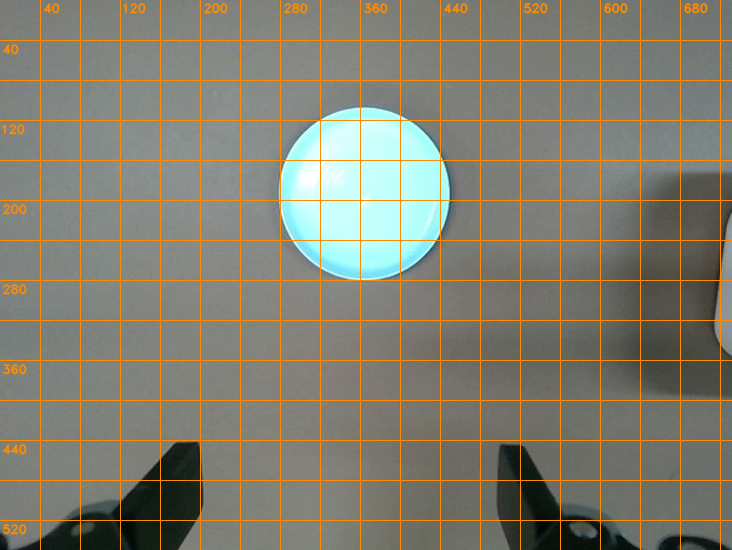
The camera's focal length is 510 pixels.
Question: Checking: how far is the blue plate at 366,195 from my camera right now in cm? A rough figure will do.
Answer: 56

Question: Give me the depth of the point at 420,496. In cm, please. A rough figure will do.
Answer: 61

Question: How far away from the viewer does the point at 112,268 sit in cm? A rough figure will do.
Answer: 60

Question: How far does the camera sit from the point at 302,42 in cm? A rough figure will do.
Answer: 55

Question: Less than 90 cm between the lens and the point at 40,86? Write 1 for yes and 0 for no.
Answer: 1

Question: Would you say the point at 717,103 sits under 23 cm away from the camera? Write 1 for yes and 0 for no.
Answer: 0

